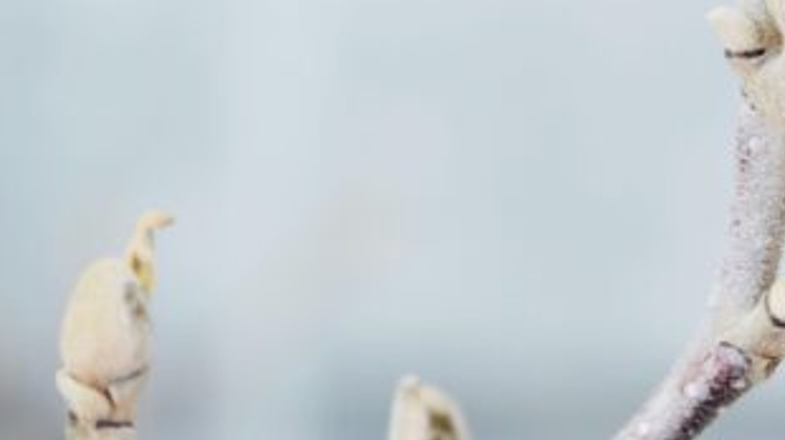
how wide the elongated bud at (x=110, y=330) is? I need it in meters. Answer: 0.009 m
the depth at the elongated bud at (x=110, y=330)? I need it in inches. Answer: 13.2 in
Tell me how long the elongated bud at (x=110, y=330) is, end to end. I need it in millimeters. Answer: 21 mm
